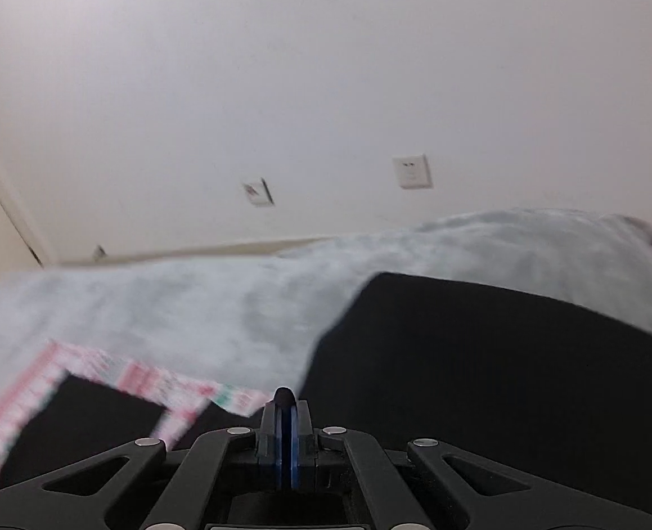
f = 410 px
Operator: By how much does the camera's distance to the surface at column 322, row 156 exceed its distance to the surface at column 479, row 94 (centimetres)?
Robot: about 28.5 centimetres
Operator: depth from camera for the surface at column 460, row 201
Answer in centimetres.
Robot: about 101.2 centimetres
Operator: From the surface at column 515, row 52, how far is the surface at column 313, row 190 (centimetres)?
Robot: about 68.8 centimetres
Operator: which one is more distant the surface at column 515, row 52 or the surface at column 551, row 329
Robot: the surface at column 515, row 52
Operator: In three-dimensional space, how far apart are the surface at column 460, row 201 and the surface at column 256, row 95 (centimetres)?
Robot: about 61.6 centimetres
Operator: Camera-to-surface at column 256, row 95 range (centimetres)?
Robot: about 108.0 centimetres
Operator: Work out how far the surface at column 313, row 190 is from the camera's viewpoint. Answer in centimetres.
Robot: about 120.7 centimetres
